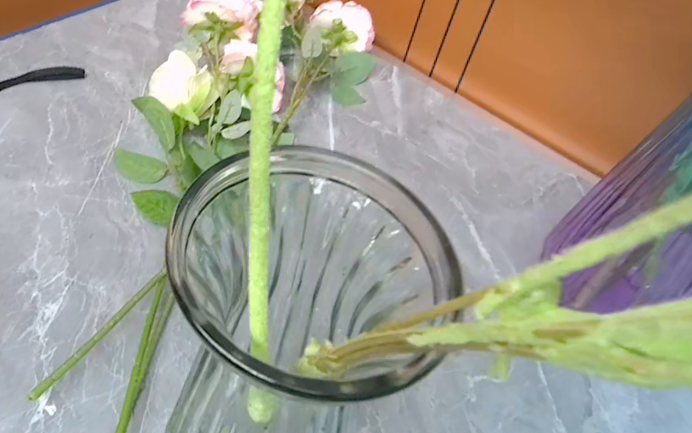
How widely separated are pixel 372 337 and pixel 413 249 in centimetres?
4.5

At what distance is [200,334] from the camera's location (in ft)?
0.553

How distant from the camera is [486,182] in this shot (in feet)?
1.939

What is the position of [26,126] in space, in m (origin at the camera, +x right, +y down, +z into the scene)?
(-0.306, -0.080, 0.491)

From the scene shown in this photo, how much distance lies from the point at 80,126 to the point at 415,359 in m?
0.444

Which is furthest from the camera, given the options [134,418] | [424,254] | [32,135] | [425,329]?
[32,135]

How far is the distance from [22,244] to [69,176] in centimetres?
7.9

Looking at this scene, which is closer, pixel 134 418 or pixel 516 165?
pixel 134 418

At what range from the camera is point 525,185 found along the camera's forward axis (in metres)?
0.601

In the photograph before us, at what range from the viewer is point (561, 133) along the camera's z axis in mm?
676

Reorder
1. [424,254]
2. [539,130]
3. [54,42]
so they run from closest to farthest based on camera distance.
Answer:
[424,254] → [54,42] → [539,130]

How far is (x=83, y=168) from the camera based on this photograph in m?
0.477

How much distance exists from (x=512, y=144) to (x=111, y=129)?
0.406m

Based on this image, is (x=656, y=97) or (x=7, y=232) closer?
(x=7, y=232)

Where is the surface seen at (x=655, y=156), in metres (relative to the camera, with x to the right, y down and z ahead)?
(0.194, -0.041, 0.441)

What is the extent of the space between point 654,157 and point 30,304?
438mm

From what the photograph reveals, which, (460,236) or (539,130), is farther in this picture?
(539,130)

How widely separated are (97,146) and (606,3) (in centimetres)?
48.8

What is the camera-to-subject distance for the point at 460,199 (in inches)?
22.36

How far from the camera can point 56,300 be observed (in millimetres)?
389

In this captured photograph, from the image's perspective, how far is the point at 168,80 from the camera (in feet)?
1.708

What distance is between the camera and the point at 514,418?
43.6cm

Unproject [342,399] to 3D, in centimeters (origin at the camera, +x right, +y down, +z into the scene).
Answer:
(-0.3, 4.7, 17.0)
